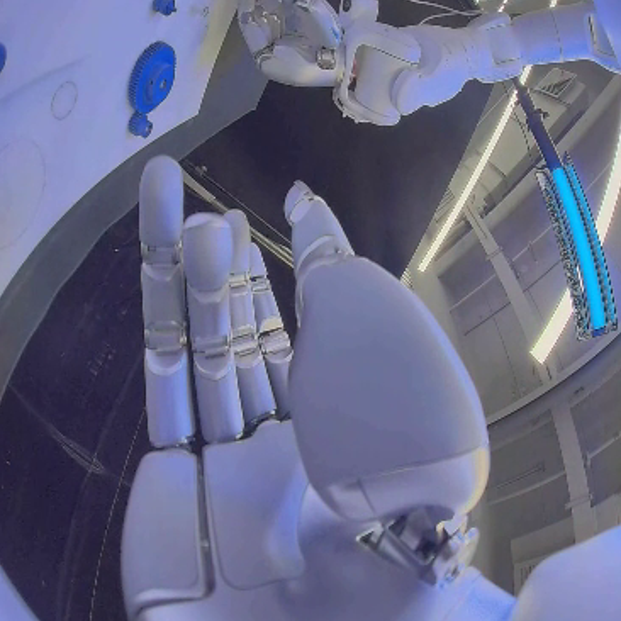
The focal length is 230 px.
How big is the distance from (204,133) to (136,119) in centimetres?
27.6

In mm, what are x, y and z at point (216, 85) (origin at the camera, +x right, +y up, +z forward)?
(-172, 312, 304)

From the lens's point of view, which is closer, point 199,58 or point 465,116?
point 199,58

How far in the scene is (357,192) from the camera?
3.490 ft

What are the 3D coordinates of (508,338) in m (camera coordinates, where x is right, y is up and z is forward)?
(2.067, -0.294, 1.861)

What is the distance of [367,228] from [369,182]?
20.6 cm

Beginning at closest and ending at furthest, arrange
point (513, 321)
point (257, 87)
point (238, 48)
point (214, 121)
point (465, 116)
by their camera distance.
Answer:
point (238, 48) < point (214, 121) < point (257, 87) < point (465, 116) < point (513, 321)

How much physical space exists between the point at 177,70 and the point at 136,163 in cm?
10.6

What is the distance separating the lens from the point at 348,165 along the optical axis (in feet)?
3.265

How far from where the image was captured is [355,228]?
3.864 ft

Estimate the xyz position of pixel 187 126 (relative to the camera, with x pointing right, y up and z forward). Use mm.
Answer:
(-211, 241, 301)

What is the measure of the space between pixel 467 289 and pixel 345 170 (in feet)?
7.548

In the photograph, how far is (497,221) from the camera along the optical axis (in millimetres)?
2127

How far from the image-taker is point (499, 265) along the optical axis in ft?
5.673

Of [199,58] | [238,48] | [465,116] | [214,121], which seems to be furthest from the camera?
[465,116]

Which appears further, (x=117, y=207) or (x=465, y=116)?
(x=465, y=116)

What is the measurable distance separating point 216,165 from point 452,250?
2.931 m

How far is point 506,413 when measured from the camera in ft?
4.218

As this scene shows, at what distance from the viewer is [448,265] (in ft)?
9.001

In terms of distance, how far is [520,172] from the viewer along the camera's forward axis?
75.35 inches

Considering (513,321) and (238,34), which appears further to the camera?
(513,321)

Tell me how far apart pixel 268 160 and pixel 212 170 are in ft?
1.076

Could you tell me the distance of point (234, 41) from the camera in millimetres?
255
